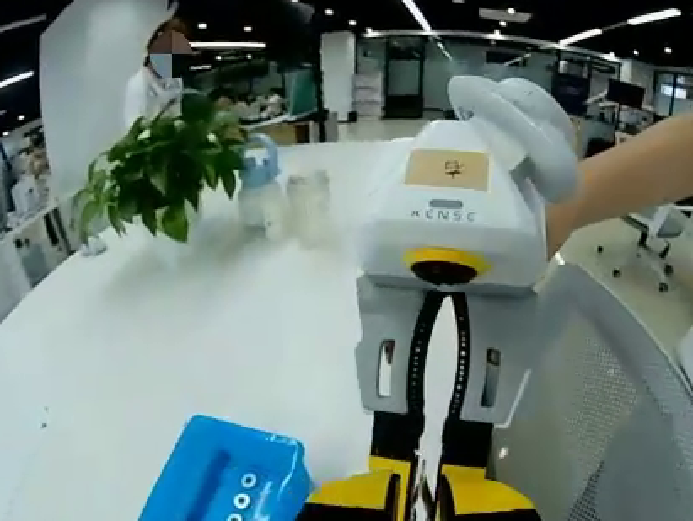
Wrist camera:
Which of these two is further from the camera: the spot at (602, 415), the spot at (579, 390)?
The spot at (579, 390).
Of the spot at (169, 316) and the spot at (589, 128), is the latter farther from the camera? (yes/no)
Yes.
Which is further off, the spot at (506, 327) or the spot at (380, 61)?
The spot at (380, 61).
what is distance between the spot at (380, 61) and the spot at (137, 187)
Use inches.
Approx. 220.6 in.
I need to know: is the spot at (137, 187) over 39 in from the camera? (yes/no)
No.
